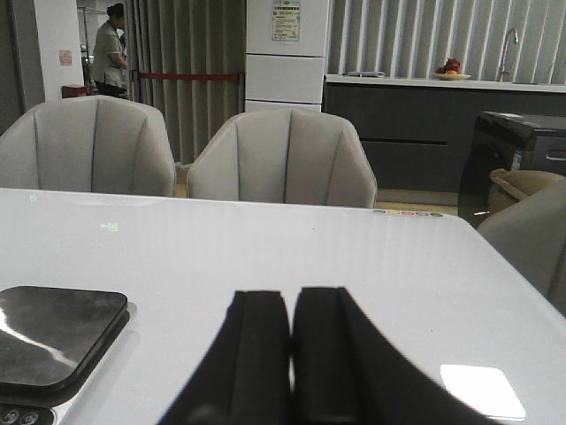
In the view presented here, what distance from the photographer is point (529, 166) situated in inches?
65.64

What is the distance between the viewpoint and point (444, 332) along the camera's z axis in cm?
48.6

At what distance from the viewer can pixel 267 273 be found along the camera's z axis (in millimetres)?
602

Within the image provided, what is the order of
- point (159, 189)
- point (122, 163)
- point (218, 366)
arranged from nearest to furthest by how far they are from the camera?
point (218, 366)
point (159, 189)
point (122, 163)

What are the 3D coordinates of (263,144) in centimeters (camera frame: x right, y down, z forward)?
(-4.5, -15.6, 118.7)

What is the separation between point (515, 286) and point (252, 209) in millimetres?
467

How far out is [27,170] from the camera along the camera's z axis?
1.146 meters

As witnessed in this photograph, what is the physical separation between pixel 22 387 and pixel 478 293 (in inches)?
20.23

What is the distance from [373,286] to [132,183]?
31.70 inches

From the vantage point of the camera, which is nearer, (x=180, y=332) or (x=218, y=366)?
(x=218, y=366)

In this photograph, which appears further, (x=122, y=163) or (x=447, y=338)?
(x=122, y=163)

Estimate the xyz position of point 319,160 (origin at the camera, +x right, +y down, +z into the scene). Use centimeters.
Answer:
(10.4, -11.0, 115.4)

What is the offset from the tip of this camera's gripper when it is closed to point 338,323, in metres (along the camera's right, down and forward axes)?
(0.009, -0.006, -0.023)

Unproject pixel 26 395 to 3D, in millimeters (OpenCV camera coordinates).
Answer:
(-193, 146, 332)

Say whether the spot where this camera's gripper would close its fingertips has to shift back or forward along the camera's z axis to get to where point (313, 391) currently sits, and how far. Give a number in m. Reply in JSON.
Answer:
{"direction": "back", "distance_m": 0.041}

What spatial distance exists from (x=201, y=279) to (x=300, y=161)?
25.84 inches

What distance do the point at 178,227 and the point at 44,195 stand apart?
335mm

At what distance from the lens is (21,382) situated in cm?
33.3

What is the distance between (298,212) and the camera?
857mm

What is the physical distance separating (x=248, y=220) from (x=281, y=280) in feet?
0.765

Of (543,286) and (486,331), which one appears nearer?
(486,331)

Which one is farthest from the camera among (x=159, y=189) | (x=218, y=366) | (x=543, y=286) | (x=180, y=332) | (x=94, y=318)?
(x=159, y=189)

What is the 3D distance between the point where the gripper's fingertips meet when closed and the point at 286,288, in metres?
0.454

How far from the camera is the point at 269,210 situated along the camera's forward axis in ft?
2.810

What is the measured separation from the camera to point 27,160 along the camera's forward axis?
3.756 ft

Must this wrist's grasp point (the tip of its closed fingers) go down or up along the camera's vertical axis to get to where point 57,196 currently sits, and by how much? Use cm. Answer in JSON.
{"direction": "up", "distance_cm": 4.4}

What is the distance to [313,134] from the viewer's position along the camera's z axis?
1172mm
